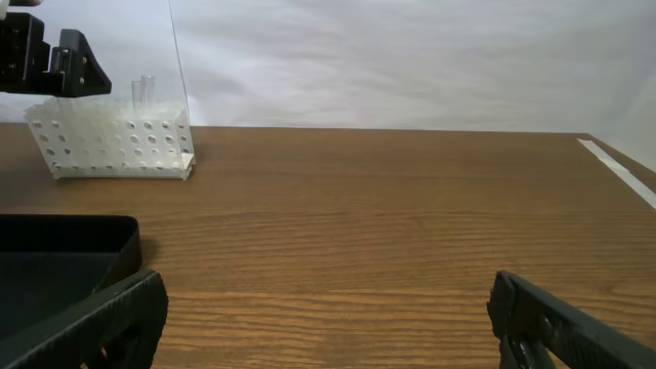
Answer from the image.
Ignoring sideways offset, the black tray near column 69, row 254 is ahead of the fingertips along the tool axis by 0.182m.
The lateral move that lines the hand up with the black tray is 0.260m left.
